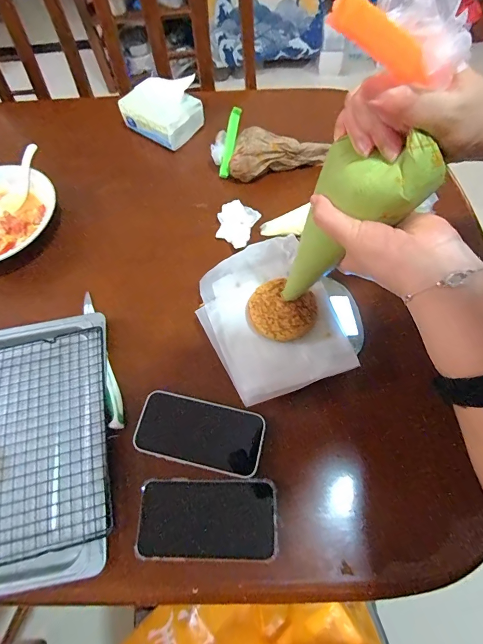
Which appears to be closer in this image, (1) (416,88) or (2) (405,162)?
(1) (416,88)

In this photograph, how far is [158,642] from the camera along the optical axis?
1.410 ft

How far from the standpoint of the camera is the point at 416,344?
41.0 centimetres

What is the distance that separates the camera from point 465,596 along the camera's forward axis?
0.440m

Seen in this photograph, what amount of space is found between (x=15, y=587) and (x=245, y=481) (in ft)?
0.855

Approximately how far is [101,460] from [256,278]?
292 mm

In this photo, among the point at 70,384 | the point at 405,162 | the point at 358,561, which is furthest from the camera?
the point at 70,384

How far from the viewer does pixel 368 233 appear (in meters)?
0.249

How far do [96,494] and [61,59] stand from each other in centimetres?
276.4

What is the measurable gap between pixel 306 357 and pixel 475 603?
389 millimetres

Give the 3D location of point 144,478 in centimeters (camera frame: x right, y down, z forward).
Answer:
(-11.3, 18.1, 38.5)

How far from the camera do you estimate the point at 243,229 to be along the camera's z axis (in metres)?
0.522

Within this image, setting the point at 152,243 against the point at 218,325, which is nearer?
the point at 218,325

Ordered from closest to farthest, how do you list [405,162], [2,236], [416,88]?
[416,88], [405,162], [2,236]

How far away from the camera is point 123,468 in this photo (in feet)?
1.273

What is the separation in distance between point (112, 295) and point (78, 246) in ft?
0.386

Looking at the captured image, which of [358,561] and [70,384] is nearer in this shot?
[358,561]

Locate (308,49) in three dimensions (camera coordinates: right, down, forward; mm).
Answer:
(359, -1469, 1788)

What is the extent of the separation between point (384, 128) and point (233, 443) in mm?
343

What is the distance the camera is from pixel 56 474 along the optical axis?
38.4 centimetres

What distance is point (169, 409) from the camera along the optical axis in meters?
0.412

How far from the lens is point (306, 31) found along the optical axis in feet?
5.680

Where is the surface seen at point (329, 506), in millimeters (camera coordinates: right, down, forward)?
(98, 205, 370)
